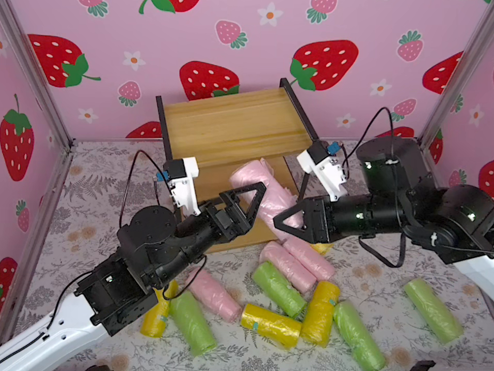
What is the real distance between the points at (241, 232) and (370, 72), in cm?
78.2
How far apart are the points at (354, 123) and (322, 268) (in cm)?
54.5
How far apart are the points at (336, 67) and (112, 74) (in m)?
0.64
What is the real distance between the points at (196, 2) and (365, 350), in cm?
88.3
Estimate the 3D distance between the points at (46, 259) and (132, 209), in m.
0.25
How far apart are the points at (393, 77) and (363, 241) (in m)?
0.73
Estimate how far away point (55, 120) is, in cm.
117.1
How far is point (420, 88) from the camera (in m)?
1.12
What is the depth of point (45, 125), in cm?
116.7
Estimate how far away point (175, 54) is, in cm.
103.6
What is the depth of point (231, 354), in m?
0.83
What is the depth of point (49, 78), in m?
1.09
